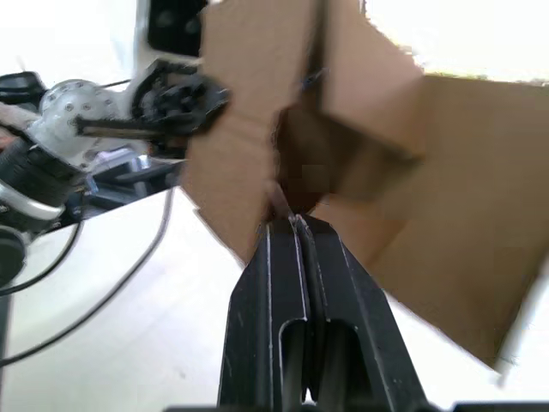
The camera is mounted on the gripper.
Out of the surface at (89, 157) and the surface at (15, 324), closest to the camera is the surface at (89, 157).
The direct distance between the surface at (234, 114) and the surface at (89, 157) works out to 190 millimeters.
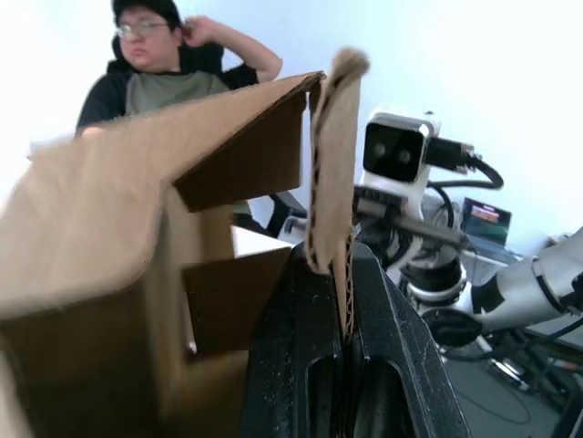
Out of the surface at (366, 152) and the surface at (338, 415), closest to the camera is the surface at (338, 415).
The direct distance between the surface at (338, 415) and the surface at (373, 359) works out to 14 millimeters.
